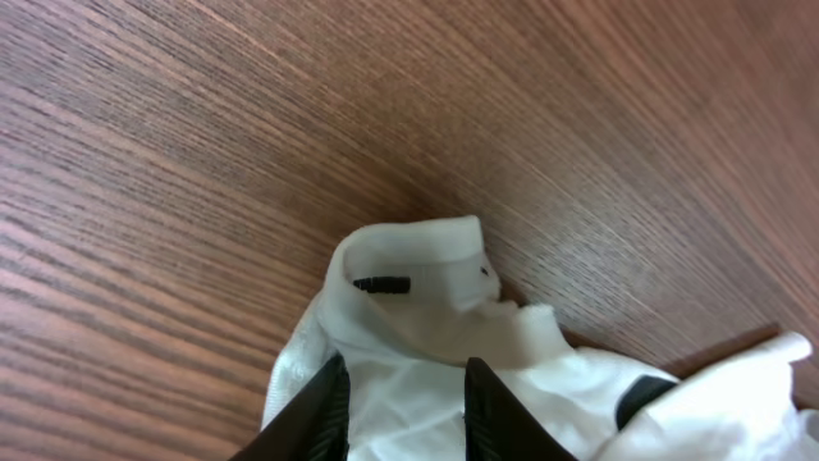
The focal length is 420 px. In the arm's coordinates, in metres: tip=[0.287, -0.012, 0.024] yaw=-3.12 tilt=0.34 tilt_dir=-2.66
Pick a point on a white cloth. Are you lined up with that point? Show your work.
White cloth: pixel (405, 337)
Spot straight below the gripper: (380, 326)
Error right in the image ≈ 0.007 m
Error up in the image ≈ -0.005 m
Image right, in the arm's axes = (cos(yaw), sin(yaw)) = (cos(-3.12), sin(-3.12)) = (-1.000, -0.022)
Image up, in the arm's axes = (-sin(yaw), cos(yaw)) = (0.022, -1.000)
Move = error right · image right + error up · image up = 0.007 · (-1.000, -0.022) + (-0.005) · (0.022, -1.000) = (-0.007, 0.005) m
Goal = tip + move = (0.287, -0.012) + (-0.007, 0.005) = (0.280, -0.007) m
Distance to move = √((-0.007)² + 0.005²) = 0.009 m
Lined up (within 0.02 m)? 0.009 < 0.02, so yes
